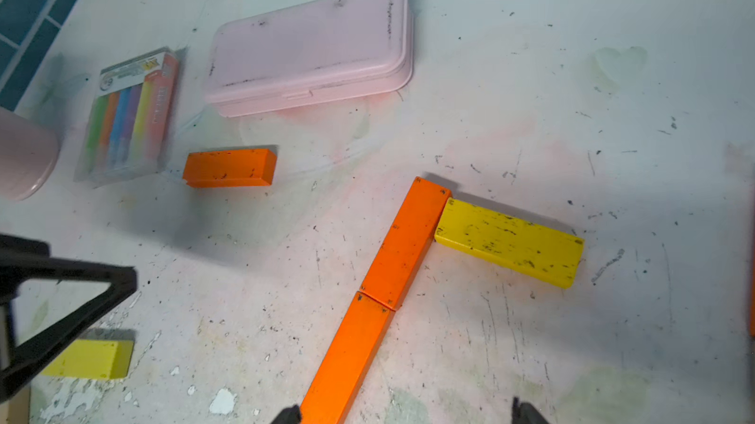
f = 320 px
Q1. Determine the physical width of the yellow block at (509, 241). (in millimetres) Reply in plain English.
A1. The real width of the yellow block at (509, 241) is roughly 32 millimetres.

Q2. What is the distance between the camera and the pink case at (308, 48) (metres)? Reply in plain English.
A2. The pink case at (308, 48) sits 0.277 metres from the camera.

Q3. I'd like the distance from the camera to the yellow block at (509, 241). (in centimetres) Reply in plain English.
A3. From the lens, the yellow block at (509, 241) is about 20.8 centimetres away.

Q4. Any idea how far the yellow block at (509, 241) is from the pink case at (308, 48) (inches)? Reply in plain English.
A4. The distance from the yellow block at (509, 241) to the pink case at (308, 48) is 9.0 inches.

